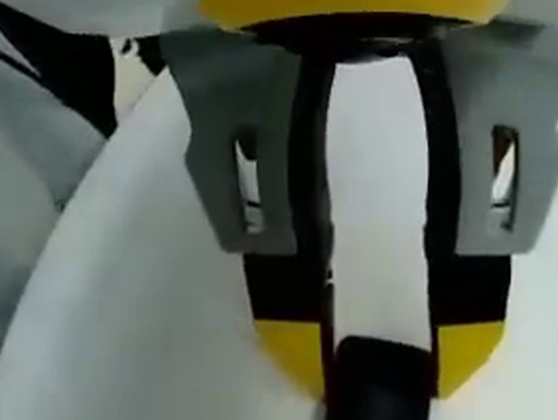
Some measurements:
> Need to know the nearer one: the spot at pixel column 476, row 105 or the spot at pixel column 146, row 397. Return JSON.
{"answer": "spot at pixel column 476, row 105"}
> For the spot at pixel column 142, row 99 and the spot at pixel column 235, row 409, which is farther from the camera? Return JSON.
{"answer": "spot at pixel column 142, row 99"}
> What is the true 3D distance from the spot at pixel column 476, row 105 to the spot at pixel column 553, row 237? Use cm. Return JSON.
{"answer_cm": 13.3}
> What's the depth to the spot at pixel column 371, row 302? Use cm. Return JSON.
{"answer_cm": 16.8}
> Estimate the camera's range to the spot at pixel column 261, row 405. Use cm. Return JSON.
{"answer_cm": 15.1}
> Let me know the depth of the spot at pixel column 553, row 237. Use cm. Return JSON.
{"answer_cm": 17.1}
